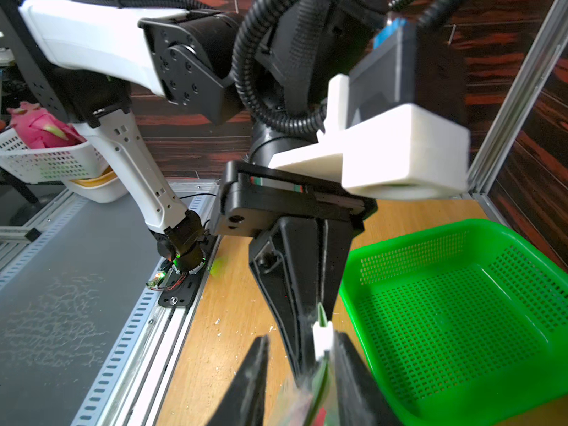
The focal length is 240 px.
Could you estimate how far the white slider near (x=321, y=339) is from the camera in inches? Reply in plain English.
I'd estimate 4.5 inches.
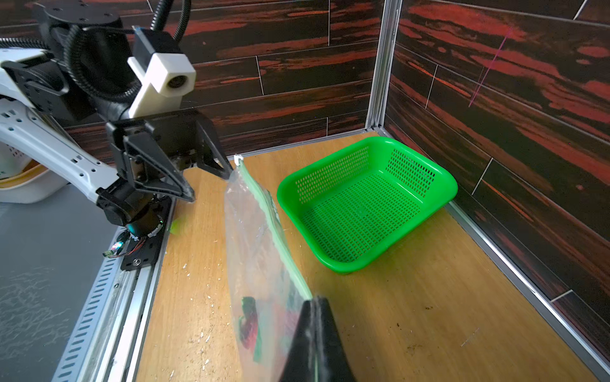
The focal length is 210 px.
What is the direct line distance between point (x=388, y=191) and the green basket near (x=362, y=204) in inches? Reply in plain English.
About 3.5 inches apart.
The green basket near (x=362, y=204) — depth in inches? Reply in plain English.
Looks like 22.6 inches.
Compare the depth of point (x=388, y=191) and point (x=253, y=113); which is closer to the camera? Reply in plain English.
Point (x=388, y=191) is closer.
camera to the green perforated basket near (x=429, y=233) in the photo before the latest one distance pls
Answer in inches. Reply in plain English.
The green perforated basket near (x=429, y=233) in the photo before the latest one sits about 18.5 inches away.
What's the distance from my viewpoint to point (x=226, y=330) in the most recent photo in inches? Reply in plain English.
Point (x=226, y=330) in the most recent photo sits about 15.5 inches away.
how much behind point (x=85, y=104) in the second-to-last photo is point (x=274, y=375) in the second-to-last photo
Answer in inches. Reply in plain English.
Point (x=274, y=375) in the second-to-last photo sits 4.4 inches further back.
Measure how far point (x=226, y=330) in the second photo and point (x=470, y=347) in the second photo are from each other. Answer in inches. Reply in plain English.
I'd say 16.8 inches.
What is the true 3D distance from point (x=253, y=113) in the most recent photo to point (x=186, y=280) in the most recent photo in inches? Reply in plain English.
Straight line: 20.7 inches.
